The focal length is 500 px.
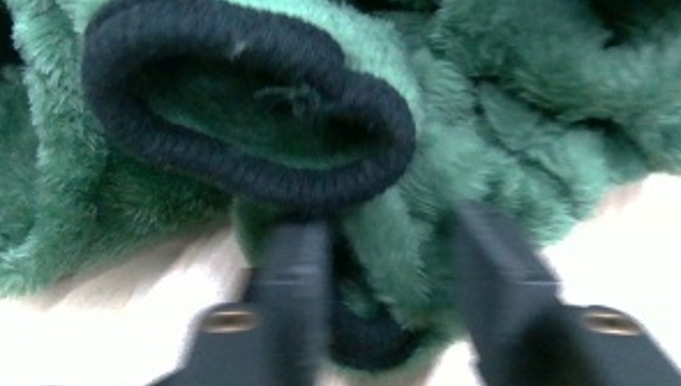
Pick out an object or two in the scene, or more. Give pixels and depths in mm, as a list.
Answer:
- dark cuff (248,107): 86 mm

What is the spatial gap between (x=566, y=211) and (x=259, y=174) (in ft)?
0.193

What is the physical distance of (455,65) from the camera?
114mm

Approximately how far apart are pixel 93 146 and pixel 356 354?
7.3 centimetres

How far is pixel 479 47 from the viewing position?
11.6 cm

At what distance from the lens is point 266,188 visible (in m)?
0.087

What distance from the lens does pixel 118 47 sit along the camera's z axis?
7.4 cm

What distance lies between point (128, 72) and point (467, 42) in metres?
0.075

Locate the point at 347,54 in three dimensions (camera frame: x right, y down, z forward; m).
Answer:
(0.001, -0.023, 0.084)

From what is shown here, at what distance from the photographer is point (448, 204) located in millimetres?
96

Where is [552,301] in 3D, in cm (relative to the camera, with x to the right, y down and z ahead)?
(3.2, 1.6, 7.4)

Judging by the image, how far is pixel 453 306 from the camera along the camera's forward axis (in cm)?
9.5

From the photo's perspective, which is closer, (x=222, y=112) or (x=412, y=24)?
(x=222, y=112)

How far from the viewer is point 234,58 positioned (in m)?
0.077

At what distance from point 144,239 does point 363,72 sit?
77 millimetres

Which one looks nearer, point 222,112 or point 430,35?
point 222,112

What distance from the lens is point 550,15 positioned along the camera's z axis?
4.41 inches
